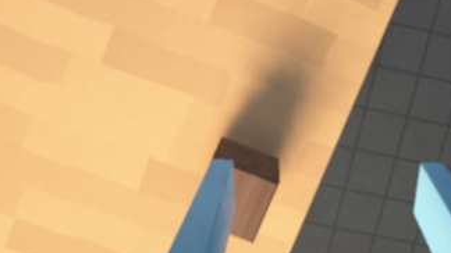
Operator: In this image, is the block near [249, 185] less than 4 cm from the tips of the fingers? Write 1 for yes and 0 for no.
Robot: 0
